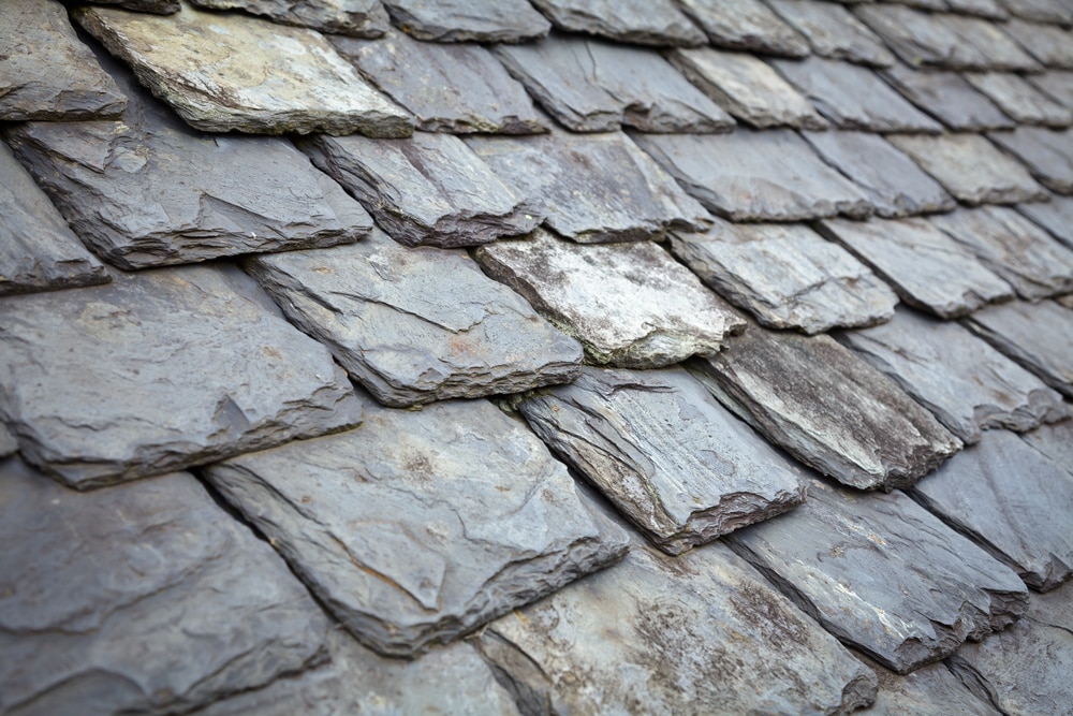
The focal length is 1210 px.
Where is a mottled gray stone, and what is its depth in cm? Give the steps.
Position in the image: (423, 520)
Opposite edges: (210, 481), (626, 539)
Apparent size = √((626 − 210)² + (539 − 481)²) = 420 px
Real size ≈ 27.0 cm
Distance = focal length × real size / apparent size = 1210 × 27.0 / 420 = 77.8 cm
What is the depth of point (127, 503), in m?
0.710
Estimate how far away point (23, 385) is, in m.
0.716
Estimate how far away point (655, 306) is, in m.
1.012
